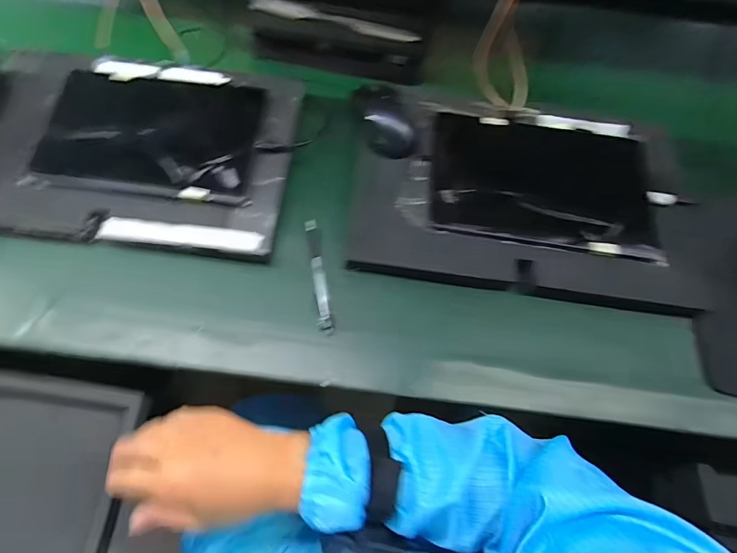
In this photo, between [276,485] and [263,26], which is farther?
[263,26]

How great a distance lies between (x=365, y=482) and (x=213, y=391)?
299 millimetres

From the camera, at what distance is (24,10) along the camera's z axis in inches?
30.51

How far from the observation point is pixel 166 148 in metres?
0.464

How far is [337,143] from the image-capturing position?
539 millimetres

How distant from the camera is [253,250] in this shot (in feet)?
1.450

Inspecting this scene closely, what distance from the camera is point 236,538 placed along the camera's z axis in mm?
480

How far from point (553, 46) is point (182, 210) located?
78.6 centimetres

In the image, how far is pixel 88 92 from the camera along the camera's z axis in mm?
473

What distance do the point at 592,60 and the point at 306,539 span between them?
2.883 ft

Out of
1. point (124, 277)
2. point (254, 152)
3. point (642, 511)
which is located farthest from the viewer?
point (254, 152)

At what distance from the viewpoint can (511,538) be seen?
336 millimetres

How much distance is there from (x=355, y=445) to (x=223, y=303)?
0.203 metres

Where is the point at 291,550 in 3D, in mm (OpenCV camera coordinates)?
(-78, 274, 416)

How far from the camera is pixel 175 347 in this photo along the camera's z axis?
1.366ft

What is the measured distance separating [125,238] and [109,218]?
28 mm

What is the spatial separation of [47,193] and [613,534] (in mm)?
597

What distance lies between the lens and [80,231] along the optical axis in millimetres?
431

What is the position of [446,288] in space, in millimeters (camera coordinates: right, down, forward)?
(97, 16, 568)

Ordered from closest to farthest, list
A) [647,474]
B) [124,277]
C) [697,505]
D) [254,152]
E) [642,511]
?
[642,511] → [124,277] → [254,152] → [697,505] → [647,474]

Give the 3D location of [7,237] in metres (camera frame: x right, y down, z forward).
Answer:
(-0.400, -0.043, 0.424)

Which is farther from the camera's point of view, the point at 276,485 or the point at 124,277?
the point at 124,277
